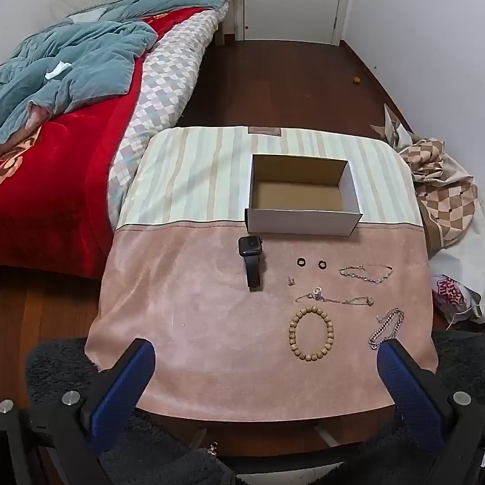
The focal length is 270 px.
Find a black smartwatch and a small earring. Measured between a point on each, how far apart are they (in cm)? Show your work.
Black smartwatch: at (251, 258), depth ≈ 39.2 cm
Small earring: at (291, 280), depth ≈ 42.3 cm
Gap in the image plane ≈ 7.0 cm
Depth gap = 42.3 − 39.2 = 3.1 cm
Total distance = √(gap in the image plane² + depth gap²) = √(7.0² + 3.1²) = 7.7 cm
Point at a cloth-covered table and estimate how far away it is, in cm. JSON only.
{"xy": [192, 315], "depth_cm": 39.6}
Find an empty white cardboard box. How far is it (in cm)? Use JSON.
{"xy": [302, 222], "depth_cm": 42.9}
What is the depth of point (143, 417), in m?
0.301
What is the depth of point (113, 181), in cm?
47.2
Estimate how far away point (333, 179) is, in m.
0.498
